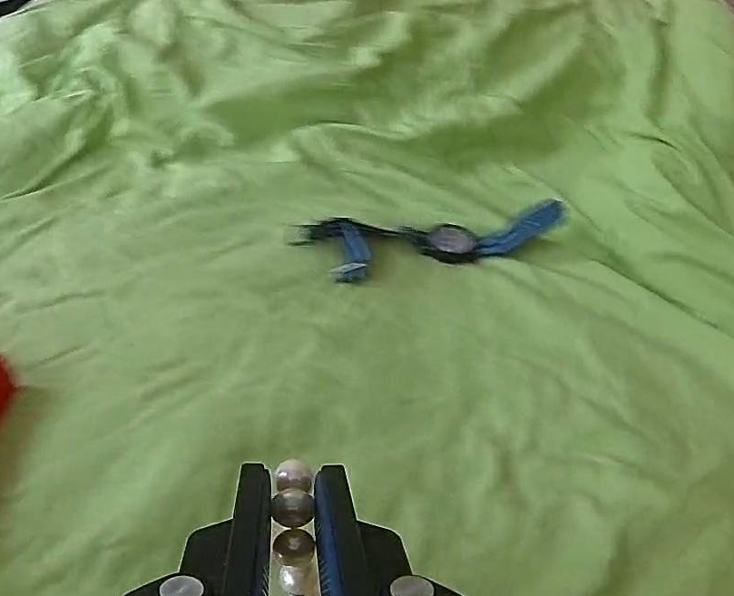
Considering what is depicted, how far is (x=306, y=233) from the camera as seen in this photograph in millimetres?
430

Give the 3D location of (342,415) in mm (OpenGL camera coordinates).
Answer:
(-14, -69, -320)

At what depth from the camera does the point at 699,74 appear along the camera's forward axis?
411 mm

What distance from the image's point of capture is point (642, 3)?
1.509 feet

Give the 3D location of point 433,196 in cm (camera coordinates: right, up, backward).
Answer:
(5.9, 8.8, -47.8)

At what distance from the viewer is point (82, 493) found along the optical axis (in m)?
0.27

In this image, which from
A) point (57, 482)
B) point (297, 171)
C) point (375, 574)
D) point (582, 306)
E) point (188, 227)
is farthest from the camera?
point (297, 171)

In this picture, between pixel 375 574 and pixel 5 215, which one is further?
pixel 5 215

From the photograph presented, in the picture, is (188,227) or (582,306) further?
(188,227)

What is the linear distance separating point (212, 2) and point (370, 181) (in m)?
0.26

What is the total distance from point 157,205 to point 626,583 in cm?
46.5

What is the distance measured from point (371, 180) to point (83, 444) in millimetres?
323

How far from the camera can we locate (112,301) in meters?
0.38

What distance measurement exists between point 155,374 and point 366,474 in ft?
0.49

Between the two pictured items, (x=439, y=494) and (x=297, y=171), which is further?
(x=297, y=171)

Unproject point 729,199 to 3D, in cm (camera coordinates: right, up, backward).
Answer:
(30.7, 8.6, -38.9)

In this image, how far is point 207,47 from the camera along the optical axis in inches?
20.22

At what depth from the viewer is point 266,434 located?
1.004 ft

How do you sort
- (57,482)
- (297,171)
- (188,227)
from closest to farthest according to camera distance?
(57,482) < (188,227) < (297,171)

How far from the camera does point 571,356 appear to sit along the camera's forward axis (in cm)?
35.3

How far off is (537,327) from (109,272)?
327 millimetres

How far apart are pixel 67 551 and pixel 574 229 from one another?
16.93 inches

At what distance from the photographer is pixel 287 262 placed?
41.8 centimetres
